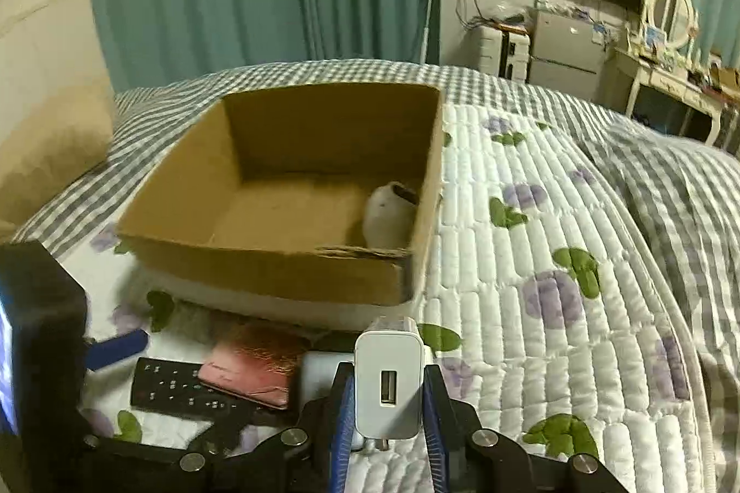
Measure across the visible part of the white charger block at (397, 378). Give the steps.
Real size ≈ 2.2 cm
Edges: (355, 378), (422, 378)
Size in pixels = 422 - 355 = 67 px
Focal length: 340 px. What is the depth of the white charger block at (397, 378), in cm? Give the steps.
Distance from the camera = focal length · real size / size in pixels = 340 · 2.2 / 67 = 11.2 cm
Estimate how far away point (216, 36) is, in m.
1.071
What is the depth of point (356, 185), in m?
0.342
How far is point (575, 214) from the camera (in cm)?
25.4
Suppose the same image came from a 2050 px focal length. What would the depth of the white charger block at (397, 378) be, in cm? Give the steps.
Distance from the camera = focal length · real size / size in pixels = 2050 · 2.2 / 67 = 67.3 cm
